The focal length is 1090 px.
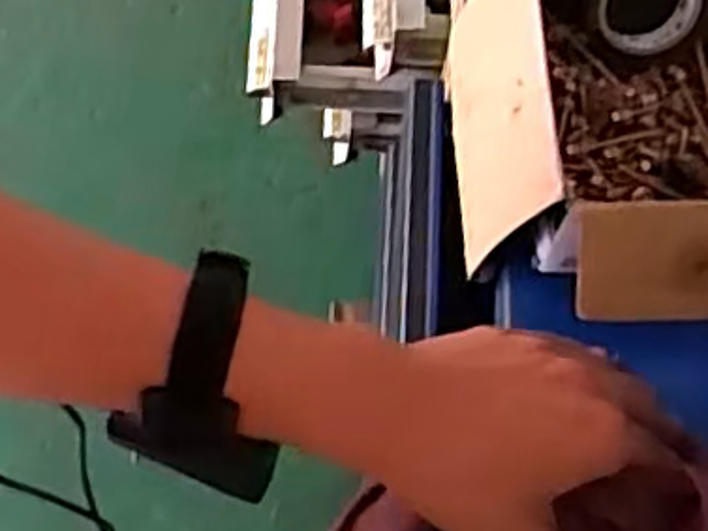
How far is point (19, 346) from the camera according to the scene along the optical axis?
0.393 metres

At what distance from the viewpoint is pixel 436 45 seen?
0.922 metres

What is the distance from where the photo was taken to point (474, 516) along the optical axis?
421mm

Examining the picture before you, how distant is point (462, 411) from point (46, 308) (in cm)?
15.9

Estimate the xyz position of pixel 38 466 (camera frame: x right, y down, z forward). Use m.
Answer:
(-0.370, 0.234, 1.261)

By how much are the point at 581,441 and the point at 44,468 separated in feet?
3.167

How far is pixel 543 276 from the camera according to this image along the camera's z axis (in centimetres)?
56.8

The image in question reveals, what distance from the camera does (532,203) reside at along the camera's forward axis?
510 mm

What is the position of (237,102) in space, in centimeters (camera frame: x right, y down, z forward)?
(-18.6, -26.0, 170.1)

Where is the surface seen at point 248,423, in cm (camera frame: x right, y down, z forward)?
(-4.0, 5.9, 41.1)

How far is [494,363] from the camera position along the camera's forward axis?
442 mm

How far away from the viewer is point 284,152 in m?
1.709

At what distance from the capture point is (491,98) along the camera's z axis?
55.9cm

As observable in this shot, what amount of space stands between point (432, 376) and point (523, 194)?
128mm

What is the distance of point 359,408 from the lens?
0.409 metres

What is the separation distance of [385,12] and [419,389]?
0.557 metres

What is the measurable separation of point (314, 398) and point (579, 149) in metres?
0.228
